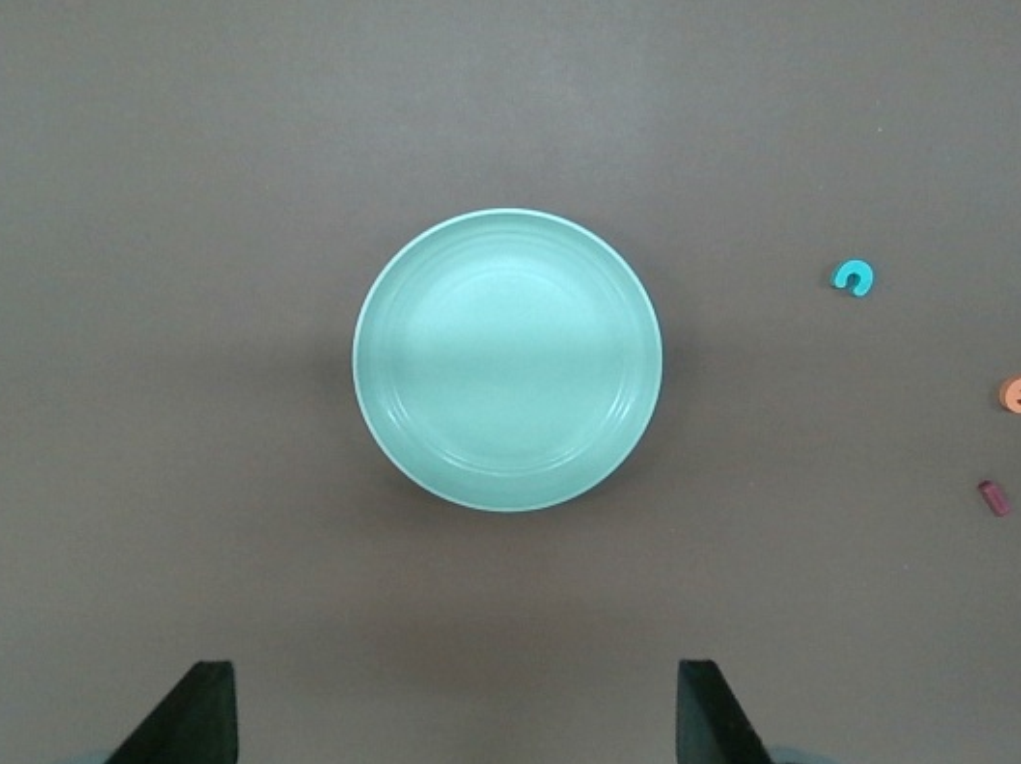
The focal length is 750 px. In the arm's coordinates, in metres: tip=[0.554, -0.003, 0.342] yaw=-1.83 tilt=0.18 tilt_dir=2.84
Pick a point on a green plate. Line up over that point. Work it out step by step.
Green plate: pixel (510, 348)
Going straight down, the gripper lands at: (493, 348)
Offset right in the image ≈ 0.011 m
Offset up in the image ≈ 0.000 m
Image right, in the arm's axes = (cos(yaw), sin(yaw)) = (cos(-1.83), sin(-1.83)) = (-0.256, -0.967)
Image up, in the arm's axes = (-sin(yaw), cos(yaw)) = (0.967, -0.256)
Move = offset right × image right + offset up × image up = 0.011 × (-0.256, -0.967) + 0.000 × (0.967, -0.256) = (-0.003, -0.011) m
Target = tip + move = (0.554, -0.003) + (-0.003, -0.011) = (0.551, -0.014) m
Distance to move = √((-0.003)² + (-0.011)²) = 0.011 m
Lined up before the move (within 0.02 m)? 0.011 < 0.02, so yes
